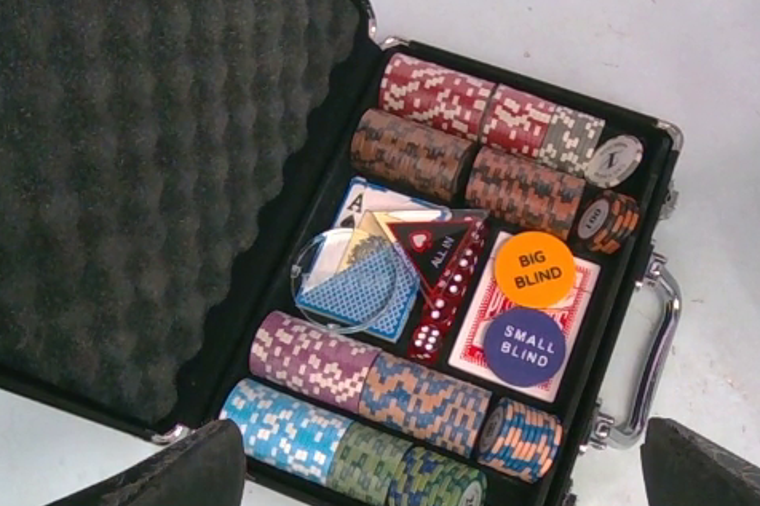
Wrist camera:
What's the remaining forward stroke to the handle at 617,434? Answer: Roughly 13.7 cm
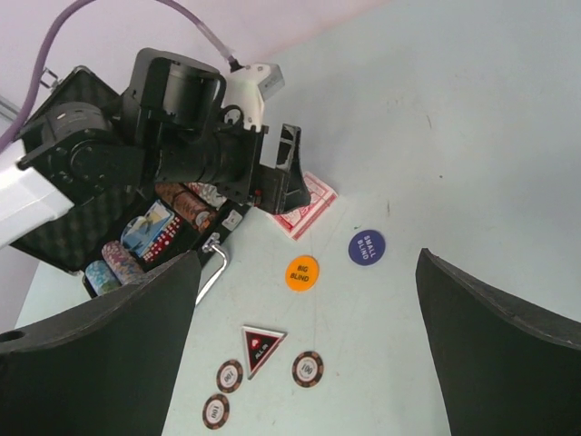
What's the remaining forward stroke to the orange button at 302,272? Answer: Roughly 19.0 cm
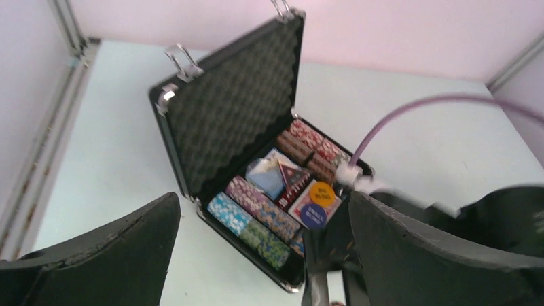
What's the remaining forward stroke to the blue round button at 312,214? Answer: Roughly 17.5 cm
